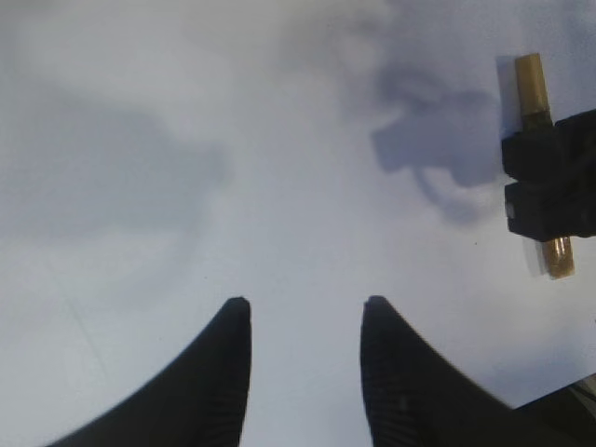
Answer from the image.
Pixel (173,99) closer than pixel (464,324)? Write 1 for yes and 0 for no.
1

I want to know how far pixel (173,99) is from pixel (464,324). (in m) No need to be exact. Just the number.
0.21

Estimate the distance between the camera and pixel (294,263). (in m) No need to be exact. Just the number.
0.25

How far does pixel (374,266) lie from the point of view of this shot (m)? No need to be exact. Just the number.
0.26

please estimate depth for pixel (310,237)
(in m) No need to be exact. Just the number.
0.25

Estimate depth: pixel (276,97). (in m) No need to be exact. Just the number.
0.24

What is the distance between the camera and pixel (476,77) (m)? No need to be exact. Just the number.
0.26

